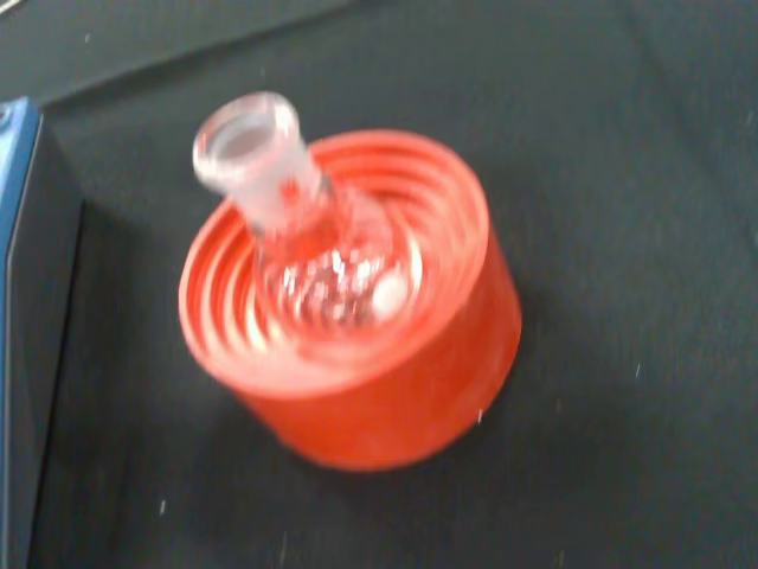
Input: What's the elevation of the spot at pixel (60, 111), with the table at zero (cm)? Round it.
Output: 0 centimetres
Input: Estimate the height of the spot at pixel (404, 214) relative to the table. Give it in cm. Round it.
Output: 4 centimetres
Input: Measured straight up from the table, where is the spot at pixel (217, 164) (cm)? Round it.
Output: 9 centimetres
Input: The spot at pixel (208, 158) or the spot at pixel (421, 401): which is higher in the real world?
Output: The spot at pixel (208, 158)
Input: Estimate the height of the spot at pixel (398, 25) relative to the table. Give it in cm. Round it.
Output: 0 centimetres
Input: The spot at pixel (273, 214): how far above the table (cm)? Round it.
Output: 7 centimetres
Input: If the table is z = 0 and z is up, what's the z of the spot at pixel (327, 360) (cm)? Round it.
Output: 4 centimetres
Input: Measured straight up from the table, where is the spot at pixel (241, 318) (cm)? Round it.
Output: 4 centimetres
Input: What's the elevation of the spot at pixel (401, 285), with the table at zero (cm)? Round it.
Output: 4 centimetres
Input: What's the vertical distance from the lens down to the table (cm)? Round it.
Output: 19 centimetres
